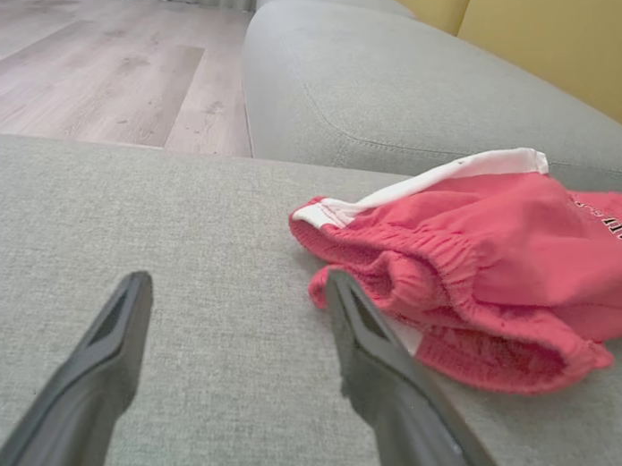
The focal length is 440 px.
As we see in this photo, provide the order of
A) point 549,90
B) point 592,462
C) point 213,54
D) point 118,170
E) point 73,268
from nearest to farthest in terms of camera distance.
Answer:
point 592,462 < point 73,268 < point 118,170 < point 549,90 < point 213,54

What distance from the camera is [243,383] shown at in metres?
0.158

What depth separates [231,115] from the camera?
142.3 centimetres

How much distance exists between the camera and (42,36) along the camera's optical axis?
1833 millimetres

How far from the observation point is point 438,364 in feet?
0.585

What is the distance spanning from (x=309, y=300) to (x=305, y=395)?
0.170 ft

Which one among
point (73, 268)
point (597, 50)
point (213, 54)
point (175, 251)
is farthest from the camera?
point (213, 54)

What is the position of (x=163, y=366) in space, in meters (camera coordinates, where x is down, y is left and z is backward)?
(0.050, 0.055, -0.156)

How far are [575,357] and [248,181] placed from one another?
211mm

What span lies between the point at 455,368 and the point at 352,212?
0.082m

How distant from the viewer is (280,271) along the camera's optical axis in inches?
8.55

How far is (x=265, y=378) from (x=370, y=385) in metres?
0.089

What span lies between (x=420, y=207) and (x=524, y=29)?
3.862 ft

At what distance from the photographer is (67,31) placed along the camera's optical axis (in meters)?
1.961

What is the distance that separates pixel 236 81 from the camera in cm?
175.7

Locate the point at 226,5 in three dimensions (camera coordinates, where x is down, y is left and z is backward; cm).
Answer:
(-169.7, 62.5, -323.6)

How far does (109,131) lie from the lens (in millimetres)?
1157

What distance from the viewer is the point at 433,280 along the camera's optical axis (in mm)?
171

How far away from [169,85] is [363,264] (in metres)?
1.582

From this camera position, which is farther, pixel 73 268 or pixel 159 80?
pixel 159 80

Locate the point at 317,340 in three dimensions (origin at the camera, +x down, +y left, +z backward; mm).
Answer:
(45, -2, -183)

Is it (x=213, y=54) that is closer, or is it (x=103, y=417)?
(x=103, y=417)

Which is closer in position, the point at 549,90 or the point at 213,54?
the point at 549,90
